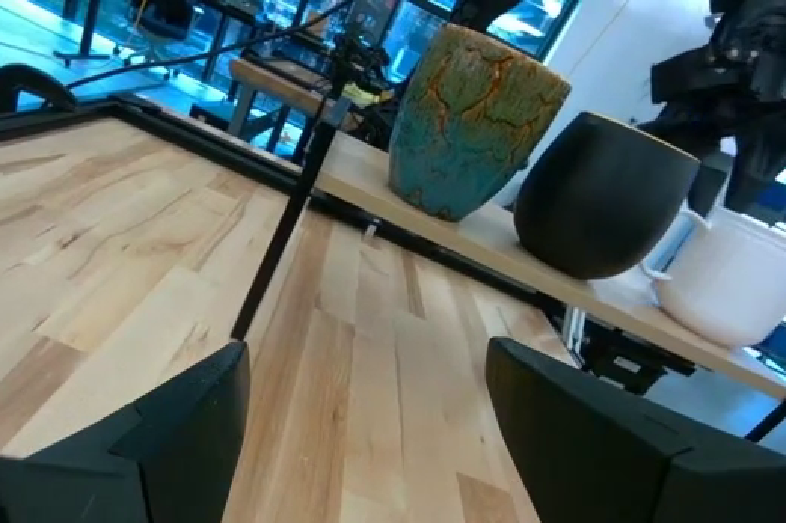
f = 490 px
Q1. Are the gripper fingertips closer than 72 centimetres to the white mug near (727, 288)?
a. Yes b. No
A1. a

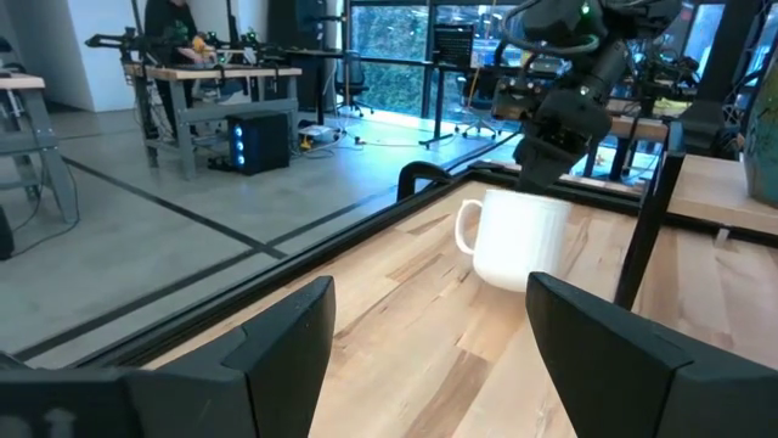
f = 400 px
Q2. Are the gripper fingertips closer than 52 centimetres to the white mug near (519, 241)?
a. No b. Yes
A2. b

